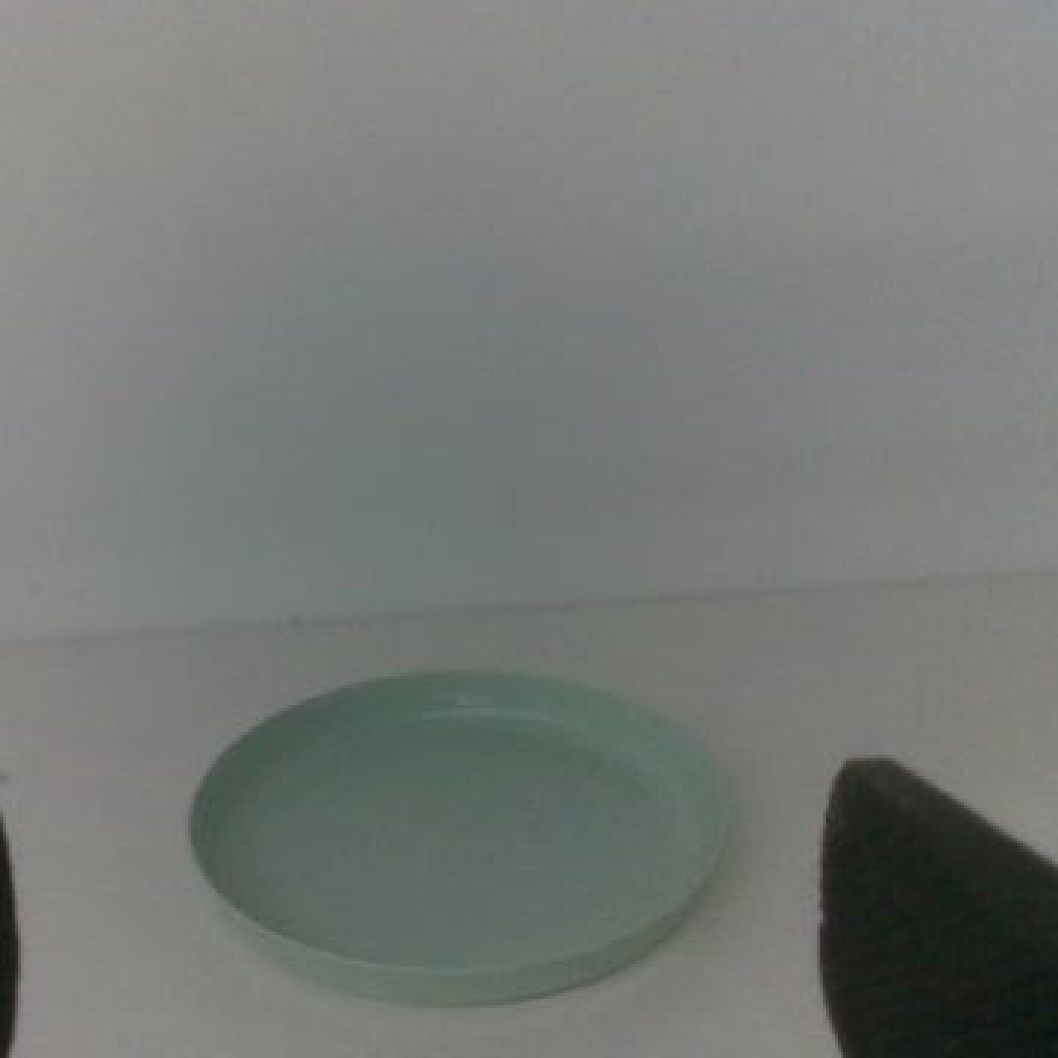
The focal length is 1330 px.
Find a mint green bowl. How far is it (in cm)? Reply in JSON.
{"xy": [465, 821], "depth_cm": 47.8}
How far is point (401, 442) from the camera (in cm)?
62.1
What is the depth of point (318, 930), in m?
0.425
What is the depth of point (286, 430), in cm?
61.7
